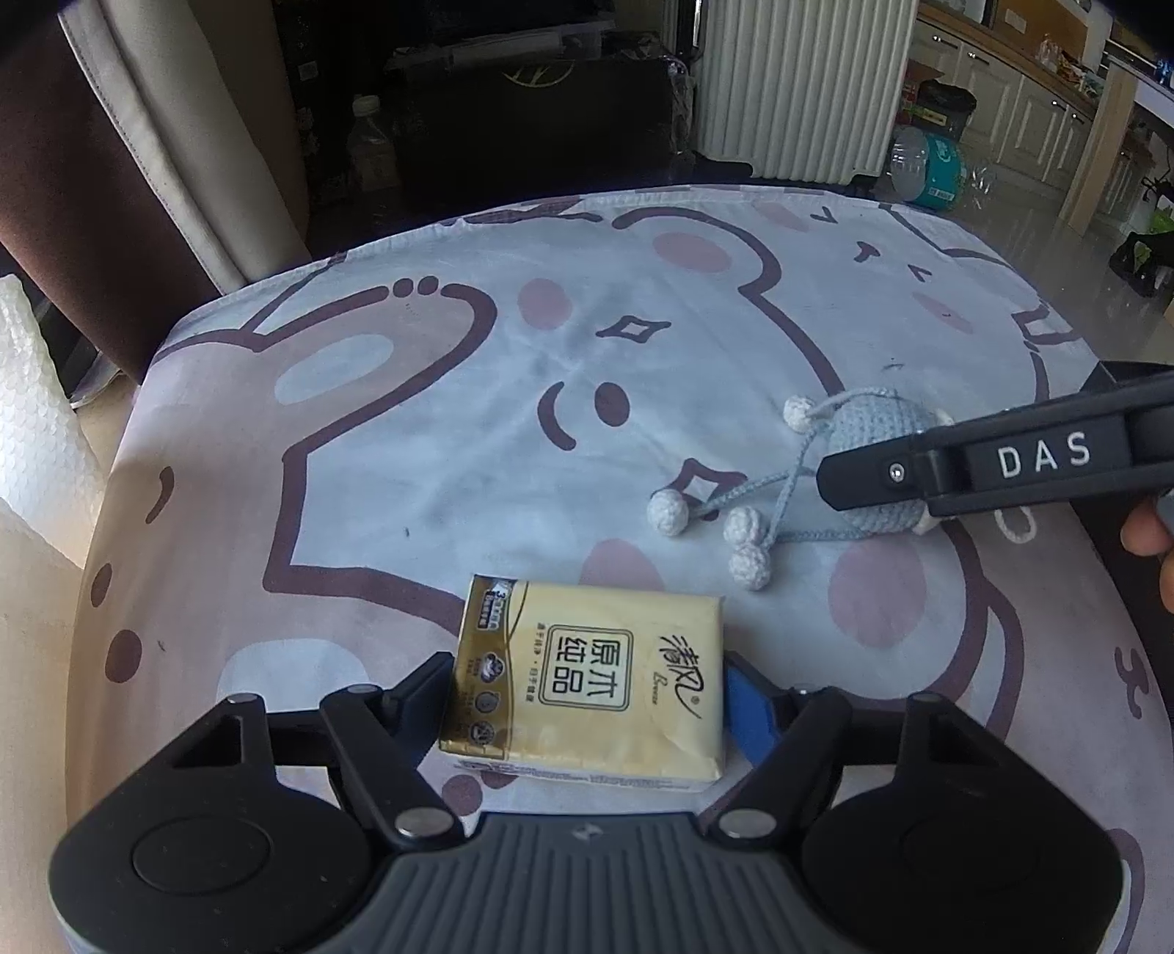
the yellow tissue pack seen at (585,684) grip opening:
2.6 in
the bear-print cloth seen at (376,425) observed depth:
8.8 in
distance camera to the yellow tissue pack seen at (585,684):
5.0 in
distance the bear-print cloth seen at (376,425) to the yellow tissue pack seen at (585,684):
6.1 in
